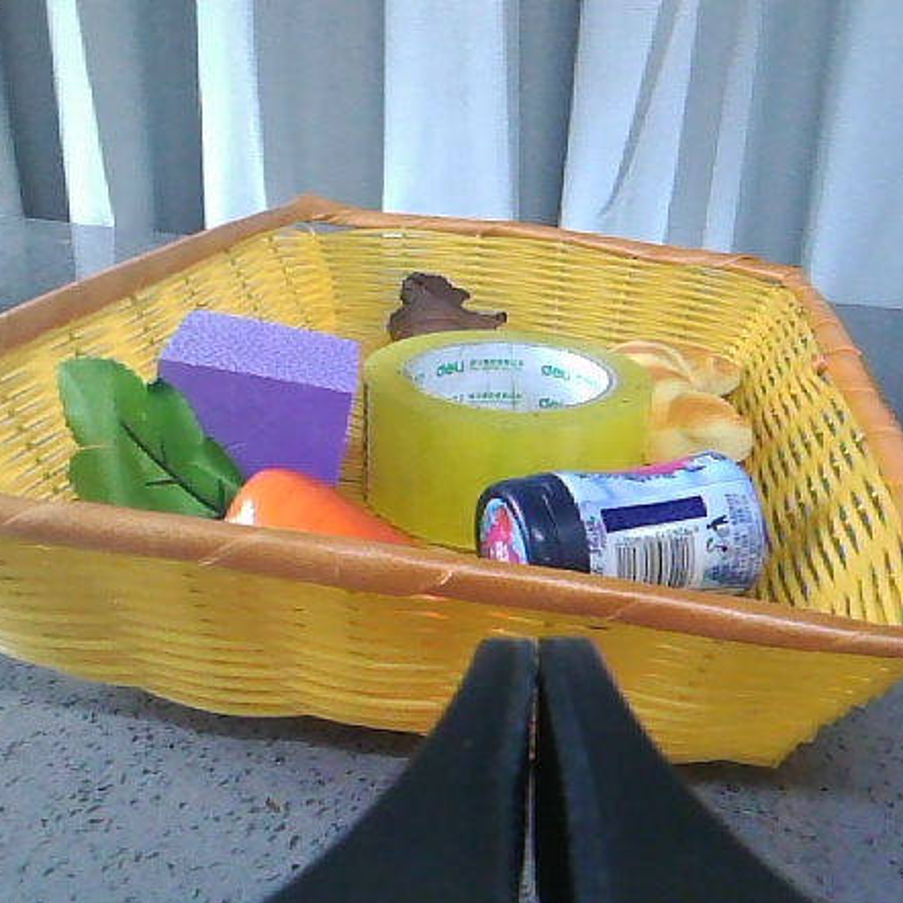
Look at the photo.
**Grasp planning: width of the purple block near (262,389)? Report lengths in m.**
0.055 m

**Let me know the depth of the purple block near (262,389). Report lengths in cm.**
31.9 cm

